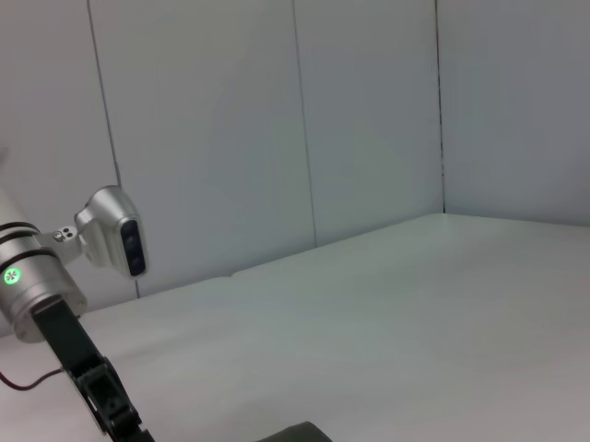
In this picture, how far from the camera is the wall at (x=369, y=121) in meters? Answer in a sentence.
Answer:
The camera is separated from the wall at (x=369, y=121) by 1.200 m.
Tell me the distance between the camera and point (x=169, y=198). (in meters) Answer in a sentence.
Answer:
Point (x=169, y=198) has a depth from the camera of 0.965 m.
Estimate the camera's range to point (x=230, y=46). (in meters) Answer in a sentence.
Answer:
From the lens, point (x=230, y=46) is about 0.995 m away.
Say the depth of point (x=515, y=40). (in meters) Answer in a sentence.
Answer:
The camera depth at point (x=515, y=40) is 1.105 m.
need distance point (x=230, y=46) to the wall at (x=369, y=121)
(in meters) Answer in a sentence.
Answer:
distance from point (x=230, y=46) to the wall at (x=369, y=121) is roughly 0.354 m
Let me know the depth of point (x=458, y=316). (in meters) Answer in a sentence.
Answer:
Point (x=458, y=316) sits 0.702 m from the camera.
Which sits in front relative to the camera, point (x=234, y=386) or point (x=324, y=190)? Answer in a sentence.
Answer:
Of point (x=234, y=386) and point (x=324, y=190), the shallower in depth is point (x=234, y=386).
